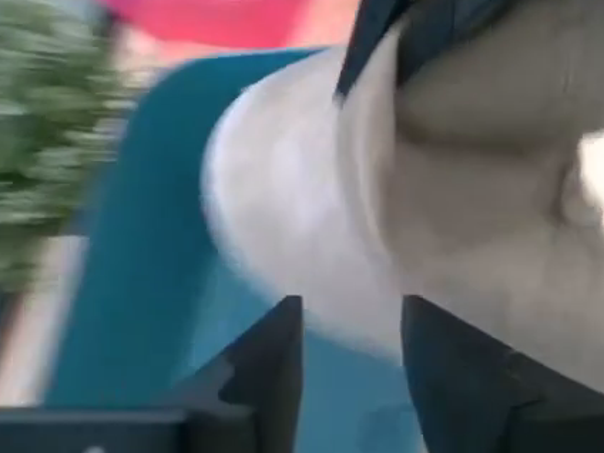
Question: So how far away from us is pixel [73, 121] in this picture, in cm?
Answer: 24.9cm.

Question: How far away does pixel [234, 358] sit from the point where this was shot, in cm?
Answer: 7.3cm.

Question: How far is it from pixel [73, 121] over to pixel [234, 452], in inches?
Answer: 9.6in.

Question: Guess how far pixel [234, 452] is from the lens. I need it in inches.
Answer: 1.9in.

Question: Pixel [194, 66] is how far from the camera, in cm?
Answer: 26.9cm.

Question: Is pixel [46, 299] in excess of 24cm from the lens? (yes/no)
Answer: Yes.

